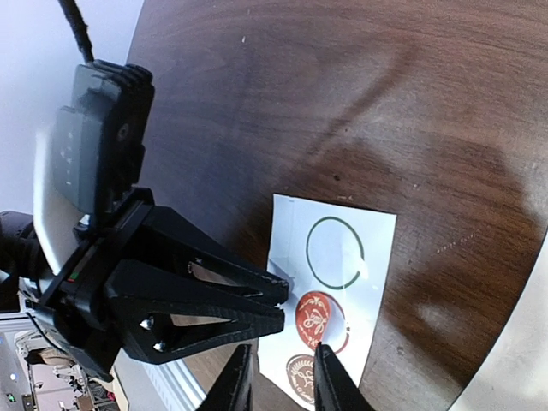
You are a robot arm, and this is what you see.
Is the red sticker near (313, 315) located left or right of the gripper in the camera view? right
Would the fingertips overshoot the red sticker near (313, 315) if the gripper advanced 2 centimeters? Reply YES or NO. NO
